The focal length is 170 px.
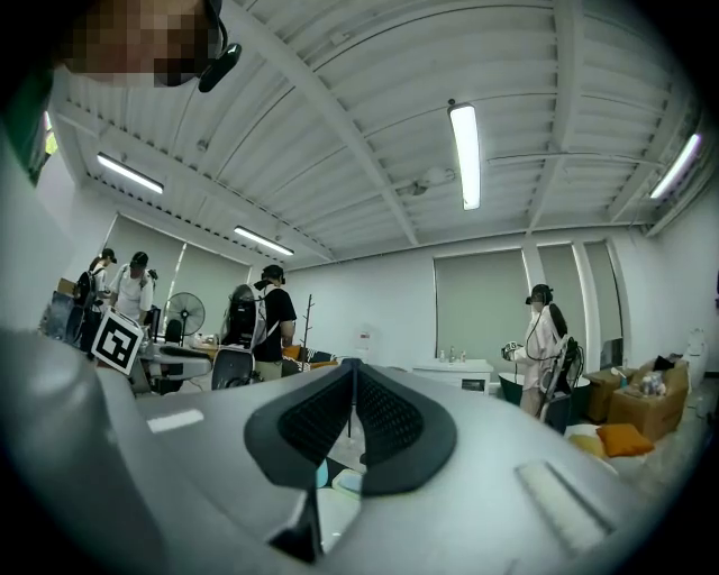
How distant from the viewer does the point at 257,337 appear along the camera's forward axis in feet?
3.369

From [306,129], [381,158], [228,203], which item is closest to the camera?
[306,129]

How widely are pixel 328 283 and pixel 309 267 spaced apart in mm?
827

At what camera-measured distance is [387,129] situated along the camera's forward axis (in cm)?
118.2

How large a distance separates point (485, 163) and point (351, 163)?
4.380 ft

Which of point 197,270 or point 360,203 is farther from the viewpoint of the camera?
point 197,270

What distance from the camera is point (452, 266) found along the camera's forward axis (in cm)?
259.1

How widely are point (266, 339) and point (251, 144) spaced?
187.4 centimetres

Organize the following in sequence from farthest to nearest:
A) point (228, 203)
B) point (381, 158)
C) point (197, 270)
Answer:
point (197, 270) > point (228, 203) > point (381, 158)

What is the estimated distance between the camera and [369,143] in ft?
4.369

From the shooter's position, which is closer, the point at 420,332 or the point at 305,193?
the point at 305,193

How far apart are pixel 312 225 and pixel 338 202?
732mm

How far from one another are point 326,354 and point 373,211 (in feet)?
8.866

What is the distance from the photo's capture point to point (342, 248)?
3.498m

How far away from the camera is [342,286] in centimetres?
355.1

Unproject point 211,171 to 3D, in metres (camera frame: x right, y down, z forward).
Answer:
(-1.793, -1.387, 1.518)

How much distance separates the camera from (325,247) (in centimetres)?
343.2

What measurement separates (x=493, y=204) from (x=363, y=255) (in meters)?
2.316

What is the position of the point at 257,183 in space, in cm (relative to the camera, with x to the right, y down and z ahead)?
(-123.8, -125.4, 181.9)

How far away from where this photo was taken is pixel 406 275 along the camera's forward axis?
9.591 feet

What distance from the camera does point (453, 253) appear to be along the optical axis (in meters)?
2.604

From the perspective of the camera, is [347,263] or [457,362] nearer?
[457,362]

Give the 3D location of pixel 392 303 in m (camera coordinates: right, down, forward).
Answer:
(0.652, 0.380, 2.908)
